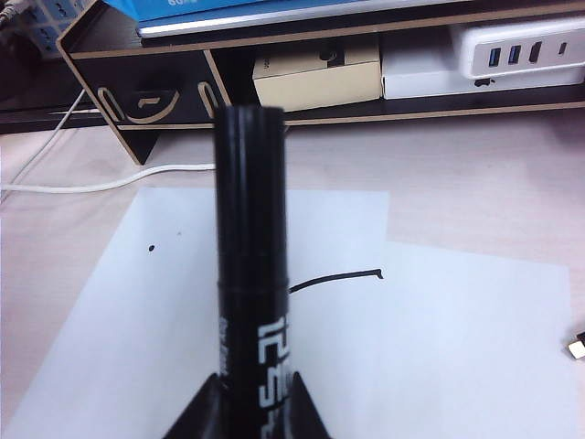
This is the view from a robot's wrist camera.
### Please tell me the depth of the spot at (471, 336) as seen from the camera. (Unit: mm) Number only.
229

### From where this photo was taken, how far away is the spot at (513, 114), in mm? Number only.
328

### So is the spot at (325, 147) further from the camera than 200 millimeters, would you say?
Yes

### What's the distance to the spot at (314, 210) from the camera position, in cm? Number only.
30.6

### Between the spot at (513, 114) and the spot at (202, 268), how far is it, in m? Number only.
0.266

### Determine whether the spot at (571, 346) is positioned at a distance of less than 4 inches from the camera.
No

